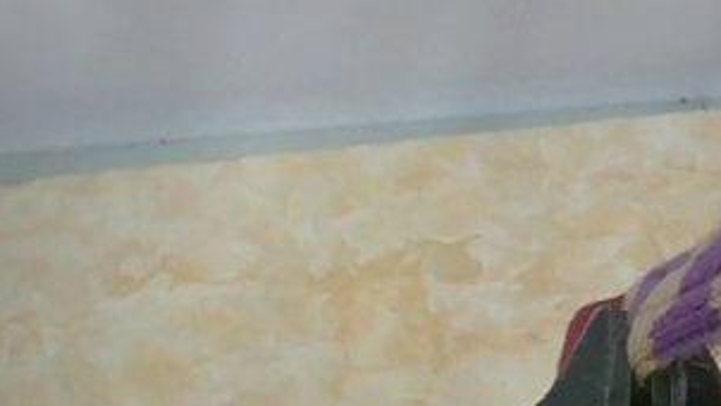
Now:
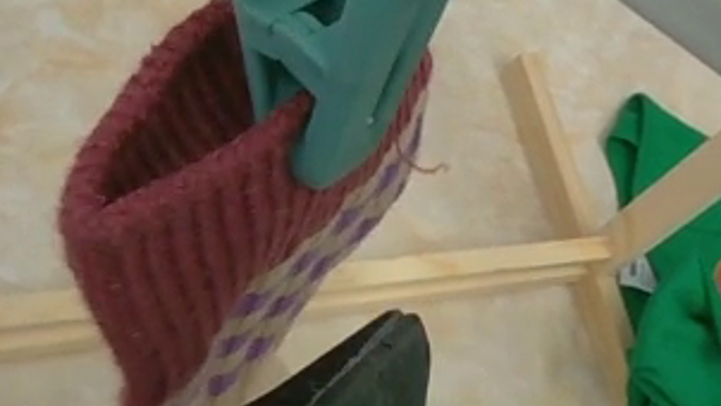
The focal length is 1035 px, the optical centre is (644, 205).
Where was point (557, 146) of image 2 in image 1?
out of view
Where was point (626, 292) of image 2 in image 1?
out of view
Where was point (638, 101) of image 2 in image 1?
out of view
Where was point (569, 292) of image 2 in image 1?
out of view
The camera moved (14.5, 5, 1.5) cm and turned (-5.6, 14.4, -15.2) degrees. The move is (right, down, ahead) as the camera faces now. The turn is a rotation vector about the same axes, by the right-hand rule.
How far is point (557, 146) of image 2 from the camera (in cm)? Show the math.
Same point in image 1: out of view, so can't triangulate
Depth ≈ 60.4 cm
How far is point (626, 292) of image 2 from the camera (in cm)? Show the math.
Same point in image 1: out of view, so can't triangulate
Depth ≈ 58.0 cm
